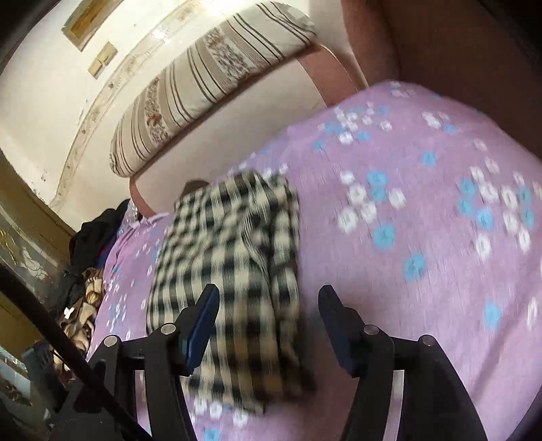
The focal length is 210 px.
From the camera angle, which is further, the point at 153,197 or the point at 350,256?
the point at 153,197

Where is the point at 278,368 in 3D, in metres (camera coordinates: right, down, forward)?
(0.008, 0.103, 0.139)

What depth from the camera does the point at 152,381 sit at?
1.85 inches

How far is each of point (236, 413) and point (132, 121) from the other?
2.570ft

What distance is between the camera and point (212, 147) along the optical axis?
52.6 centimetres

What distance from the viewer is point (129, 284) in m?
0.485

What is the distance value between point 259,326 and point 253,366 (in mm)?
35

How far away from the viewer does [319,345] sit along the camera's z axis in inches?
6.25

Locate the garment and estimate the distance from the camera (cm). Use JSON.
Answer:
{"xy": [230, 265], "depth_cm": 19.5}

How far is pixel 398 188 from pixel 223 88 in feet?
1.531

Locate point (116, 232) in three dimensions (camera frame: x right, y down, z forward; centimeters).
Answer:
(-71.7, -1.1, 79.8)

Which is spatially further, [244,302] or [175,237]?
[175,237]

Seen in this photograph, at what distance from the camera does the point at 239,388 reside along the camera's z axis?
13.7 centimetres

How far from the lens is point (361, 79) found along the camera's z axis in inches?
16.06

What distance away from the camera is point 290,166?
1.142 ft

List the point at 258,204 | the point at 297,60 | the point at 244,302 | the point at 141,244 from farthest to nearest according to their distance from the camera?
the point at 141,244 → the point at 297,60 → the point at 258,204 → the point at 244,302

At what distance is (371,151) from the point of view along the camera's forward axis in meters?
0.257

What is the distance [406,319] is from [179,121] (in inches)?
24.23
